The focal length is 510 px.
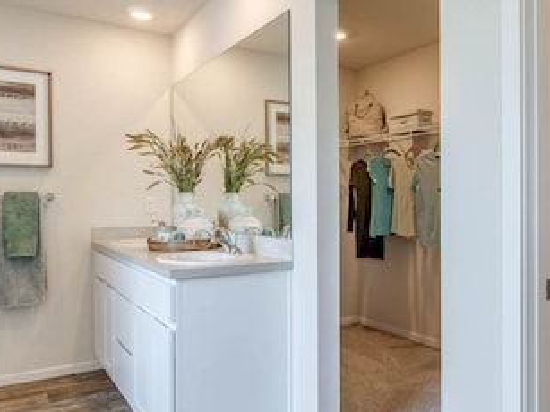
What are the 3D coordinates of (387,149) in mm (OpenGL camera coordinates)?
(950, 468, -4153)

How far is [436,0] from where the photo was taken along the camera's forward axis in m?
3.02

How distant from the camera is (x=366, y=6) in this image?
3.20 metres

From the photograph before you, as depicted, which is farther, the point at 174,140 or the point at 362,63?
the point at 362,63

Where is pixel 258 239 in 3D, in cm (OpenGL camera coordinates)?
(-7, -17, -267)

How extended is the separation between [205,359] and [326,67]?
1335 millimetres

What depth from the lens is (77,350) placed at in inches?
146

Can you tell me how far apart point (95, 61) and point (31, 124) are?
1.97 ft

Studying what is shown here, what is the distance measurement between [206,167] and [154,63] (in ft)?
3.88

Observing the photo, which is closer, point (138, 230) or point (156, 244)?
point (156, 244)

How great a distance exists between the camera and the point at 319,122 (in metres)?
2.18

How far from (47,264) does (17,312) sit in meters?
0.34

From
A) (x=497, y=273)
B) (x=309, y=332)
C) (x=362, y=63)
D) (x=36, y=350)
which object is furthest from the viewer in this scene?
(x=362, y=63)

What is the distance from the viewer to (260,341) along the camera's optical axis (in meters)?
2.31

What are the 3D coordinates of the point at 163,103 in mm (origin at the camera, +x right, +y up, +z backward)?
(-789, 758, -3932)

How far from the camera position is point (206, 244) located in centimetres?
296

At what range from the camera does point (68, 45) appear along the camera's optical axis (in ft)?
12.0

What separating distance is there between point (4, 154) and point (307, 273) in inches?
89.3

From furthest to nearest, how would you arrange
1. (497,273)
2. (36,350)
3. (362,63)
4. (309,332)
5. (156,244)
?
(362,63) → (36,350) → (156,244) → (309,332) → (497,273)

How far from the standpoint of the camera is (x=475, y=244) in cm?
144

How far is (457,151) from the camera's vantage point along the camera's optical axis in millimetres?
1499

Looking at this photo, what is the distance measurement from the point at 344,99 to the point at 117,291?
267 cm
